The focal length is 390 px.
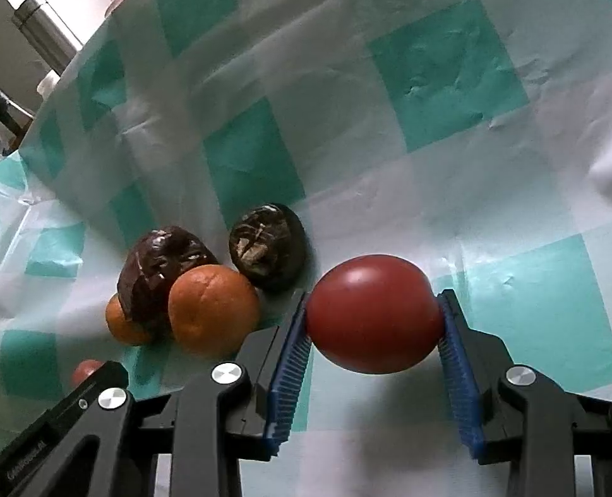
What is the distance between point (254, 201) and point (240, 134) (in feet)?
0.124

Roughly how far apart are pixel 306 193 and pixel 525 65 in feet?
0.389

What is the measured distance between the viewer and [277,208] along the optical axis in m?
0.189

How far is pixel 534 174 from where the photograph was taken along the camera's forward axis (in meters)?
0.127

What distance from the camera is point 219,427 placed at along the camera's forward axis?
0.069 metres

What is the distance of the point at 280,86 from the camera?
187 millimetres

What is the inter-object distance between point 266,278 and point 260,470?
0.286 feet

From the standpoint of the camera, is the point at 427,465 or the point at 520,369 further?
the point at 427,465

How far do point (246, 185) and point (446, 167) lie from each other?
11.0 cm

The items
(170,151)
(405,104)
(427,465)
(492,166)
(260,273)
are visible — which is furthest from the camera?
(170,151)

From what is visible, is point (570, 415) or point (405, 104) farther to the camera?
point (405, 104)

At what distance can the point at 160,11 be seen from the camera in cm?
21.0

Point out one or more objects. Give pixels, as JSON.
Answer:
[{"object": "steel flask", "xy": [44, 33]}]

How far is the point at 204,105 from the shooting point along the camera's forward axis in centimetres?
21.4

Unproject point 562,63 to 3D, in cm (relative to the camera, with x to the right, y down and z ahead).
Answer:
(10.0, -7.3, 11.7)

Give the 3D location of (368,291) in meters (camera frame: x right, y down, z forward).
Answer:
(0.017, 0.012, 0.104)

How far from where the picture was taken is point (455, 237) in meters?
0.144

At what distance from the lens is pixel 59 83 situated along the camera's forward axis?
0.281 metres
